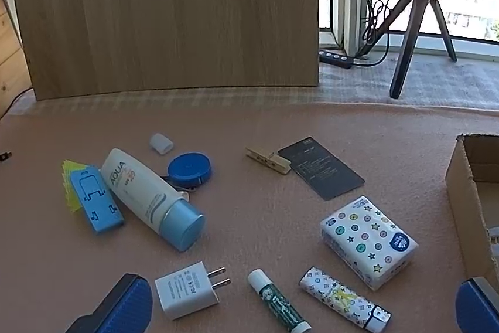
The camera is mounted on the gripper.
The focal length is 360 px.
Query: Which way, right or left, should the tissue pack be shifted to be centred horizontally in the image?
a: right b: left
Result: b: left
Query: The blue stand located at 96,204: which way does the green lip balm have to move to get there, right or left?
a: right b: left
Result: b: left
Query: Would the tissue pack turn out too wide for fingers spreading to 0.02 m?
a: Yes b: No
Result: a: Yes
Query: which way must the white AQUA bottle travel sideways to end up centred in the photo?
a: right b: left
Result: a: right
Query: For a robot that picked up the dark card, which way would it carry it to reach the blue stand located at 96,204, left or right in the frame?
a: left b: right
Result: a: left
